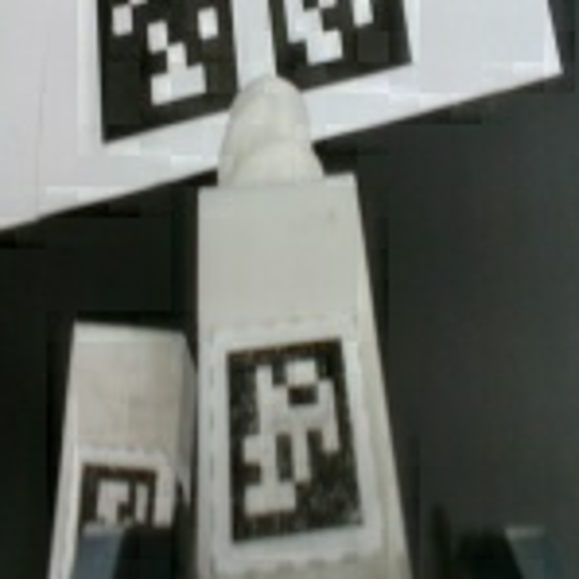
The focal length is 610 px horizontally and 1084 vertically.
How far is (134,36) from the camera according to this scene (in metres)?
0.218

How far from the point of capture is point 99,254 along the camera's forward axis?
0.204 m

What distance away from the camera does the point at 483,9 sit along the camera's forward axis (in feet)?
0.728

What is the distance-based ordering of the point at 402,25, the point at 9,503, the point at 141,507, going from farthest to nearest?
the point at 402,25 > the point at 9,503 > the point at 141,507

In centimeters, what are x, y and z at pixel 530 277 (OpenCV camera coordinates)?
(7.9, -0.2, 20.5)

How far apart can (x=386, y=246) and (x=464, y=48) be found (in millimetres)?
52

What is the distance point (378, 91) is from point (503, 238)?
0.165 feet

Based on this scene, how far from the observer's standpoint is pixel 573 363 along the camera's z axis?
201mm

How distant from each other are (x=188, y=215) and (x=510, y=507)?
0.115 metres

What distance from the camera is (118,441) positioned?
0.166 meters

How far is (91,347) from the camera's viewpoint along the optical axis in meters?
0.170

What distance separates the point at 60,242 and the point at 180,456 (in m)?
0.070

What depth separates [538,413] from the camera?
0.198 meters

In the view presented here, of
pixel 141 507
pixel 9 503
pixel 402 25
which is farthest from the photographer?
pixel 402 25

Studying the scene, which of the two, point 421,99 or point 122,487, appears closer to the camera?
point 122,487

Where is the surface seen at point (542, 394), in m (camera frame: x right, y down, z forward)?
(0.080, 0.019, 0.199)

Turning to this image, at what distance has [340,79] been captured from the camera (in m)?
0.216

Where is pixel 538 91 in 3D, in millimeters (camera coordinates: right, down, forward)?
(87, -39, 217)

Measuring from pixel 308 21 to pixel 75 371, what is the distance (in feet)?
0.351

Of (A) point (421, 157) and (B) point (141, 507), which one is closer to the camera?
(B) point (141, 507)

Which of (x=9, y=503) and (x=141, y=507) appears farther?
(x=9, y=503)

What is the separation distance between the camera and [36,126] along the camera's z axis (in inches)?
8.32
